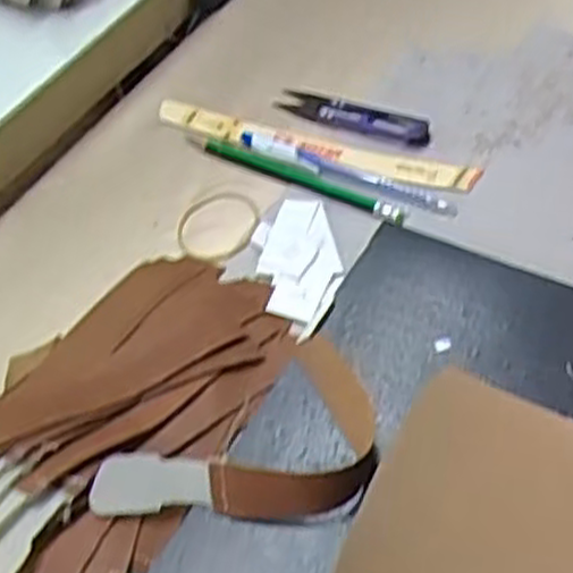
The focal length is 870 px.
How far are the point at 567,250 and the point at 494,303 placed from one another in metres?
0.069

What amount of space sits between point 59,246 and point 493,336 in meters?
0.248

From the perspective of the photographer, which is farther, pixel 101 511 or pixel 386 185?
pixel 386 185

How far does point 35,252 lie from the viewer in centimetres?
50.0

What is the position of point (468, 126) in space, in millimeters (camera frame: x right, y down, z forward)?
(110, -97, 522)

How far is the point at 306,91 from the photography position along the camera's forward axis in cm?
55.7

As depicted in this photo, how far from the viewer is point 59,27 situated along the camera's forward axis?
576mm

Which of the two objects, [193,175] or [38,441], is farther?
[193,175]

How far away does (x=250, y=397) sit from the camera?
1.409ft

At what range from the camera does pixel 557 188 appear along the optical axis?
0.486 metres

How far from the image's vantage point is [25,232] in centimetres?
50.5

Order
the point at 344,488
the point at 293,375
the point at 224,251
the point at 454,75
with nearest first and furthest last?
1. the point at 344,488
2. the point at 293,375
3. the point at 224,251
4. the point at 454,75

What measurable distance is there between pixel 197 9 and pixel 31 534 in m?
0.385

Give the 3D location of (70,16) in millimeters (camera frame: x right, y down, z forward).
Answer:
(-139, -174, 573)

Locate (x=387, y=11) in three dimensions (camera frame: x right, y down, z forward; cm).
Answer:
(6.9, -18.7, 59.3)

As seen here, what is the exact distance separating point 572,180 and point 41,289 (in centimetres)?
30.6

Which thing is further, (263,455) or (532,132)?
(532,132)

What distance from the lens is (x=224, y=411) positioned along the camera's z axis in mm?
426

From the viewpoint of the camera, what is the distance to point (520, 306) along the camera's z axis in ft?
1.381

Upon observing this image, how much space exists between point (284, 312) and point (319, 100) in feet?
0.518

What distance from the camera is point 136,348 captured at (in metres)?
0.441

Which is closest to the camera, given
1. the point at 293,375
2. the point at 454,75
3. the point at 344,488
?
the point at 344,488

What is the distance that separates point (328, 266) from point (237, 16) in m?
0.221
